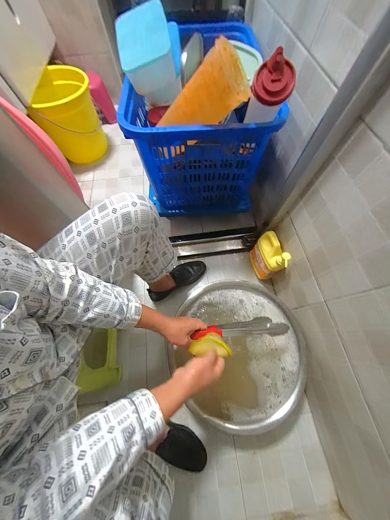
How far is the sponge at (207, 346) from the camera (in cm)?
45.9
